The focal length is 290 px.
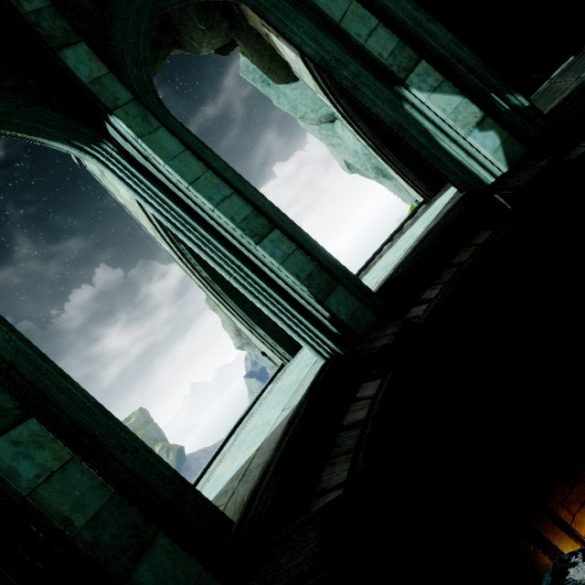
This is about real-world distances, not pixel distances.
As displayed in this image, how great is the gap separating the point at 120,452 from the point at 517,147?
5.86m

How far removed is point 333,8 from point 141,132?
10.5ft

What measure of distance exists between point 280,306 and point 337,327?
87 centimetres

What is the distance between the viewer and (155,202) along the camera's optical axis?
424cm

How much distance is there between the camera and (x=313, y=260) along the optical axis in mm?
4215

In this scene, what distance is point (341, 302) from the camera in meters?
4.05

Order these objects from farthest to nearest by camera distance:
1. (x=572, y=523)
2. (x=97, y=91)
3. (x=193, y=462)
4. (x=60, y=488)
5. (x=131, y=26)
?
(x=193, y=462) > (x=572, y=523) > (x=131, y=26) > (x=97, y=91) > (x=60, y=488)

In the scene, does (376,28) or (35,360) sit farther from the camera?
(376,28)

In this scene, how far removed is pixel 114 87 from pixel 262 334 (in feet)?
17.6

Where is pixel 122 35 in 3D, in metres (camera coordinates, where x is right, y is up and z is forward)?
(-2.52, 3.82, 4.34)

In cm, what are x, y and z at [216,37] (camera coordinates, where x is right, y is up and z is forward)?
(-171, 571, 657)

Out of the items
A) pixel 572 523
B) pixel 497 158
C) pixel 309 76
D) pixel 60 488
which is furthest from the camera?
pixel 572 523

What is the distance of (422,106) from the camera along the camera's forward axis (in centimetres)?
429

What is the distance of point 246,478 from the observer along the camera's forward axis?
142 inches

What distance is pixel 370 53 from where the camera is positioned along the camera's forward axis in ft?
13.7

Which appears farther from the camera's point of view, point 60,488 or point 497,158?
point 497,158

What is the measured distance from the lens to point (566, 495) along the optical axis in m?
7.66

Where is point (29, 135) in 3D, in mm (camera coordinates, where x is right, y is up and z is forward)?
(-3597, 2146, 4004)

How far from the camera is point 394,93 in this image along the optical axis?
432 centimetres

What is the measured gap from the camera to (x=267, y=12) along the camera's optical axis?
4.55 m

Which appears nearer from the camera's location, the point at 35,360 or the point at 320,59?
the point at 35,360

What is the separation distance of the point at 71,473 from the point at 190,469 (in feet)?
225

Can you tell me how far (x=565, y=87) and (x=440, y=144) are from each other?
2.30 m
